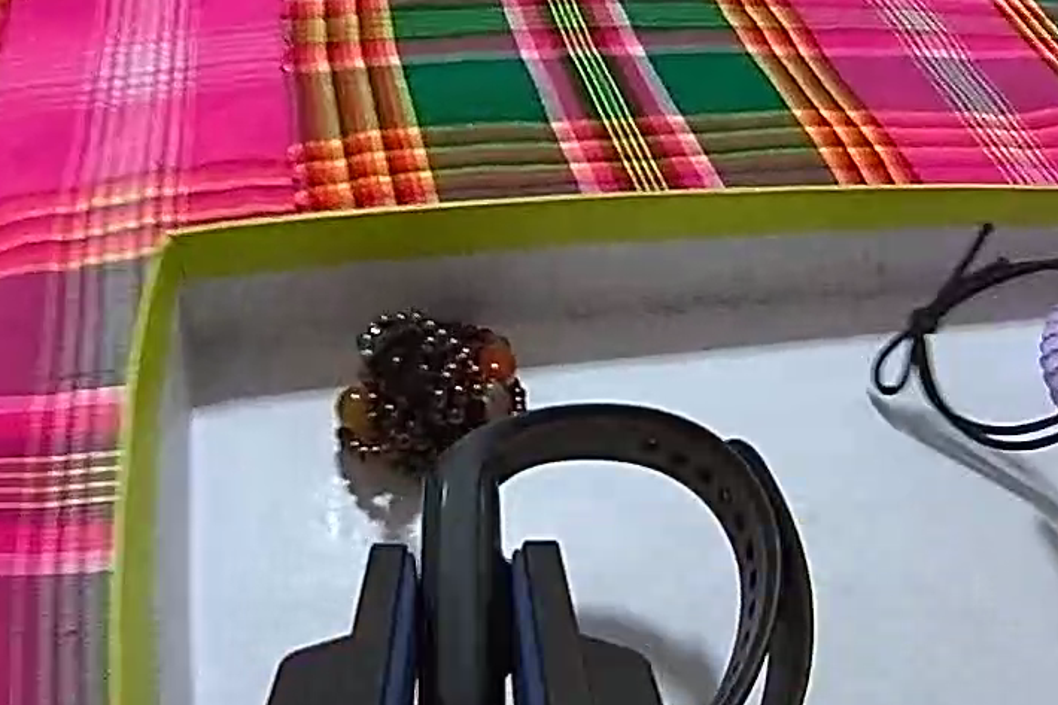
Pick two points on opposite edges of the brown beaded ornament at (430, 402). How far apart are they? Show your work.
True span ≈ 3.1 cm
Edges: (408, 472), (457, 321)
Apparent span = √((457 - 408)² + (472 - 321)²) = 159 px
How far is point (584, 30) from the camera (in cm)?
27.5
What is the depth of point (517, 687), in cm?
9.2
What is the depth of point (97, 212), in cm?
21.3
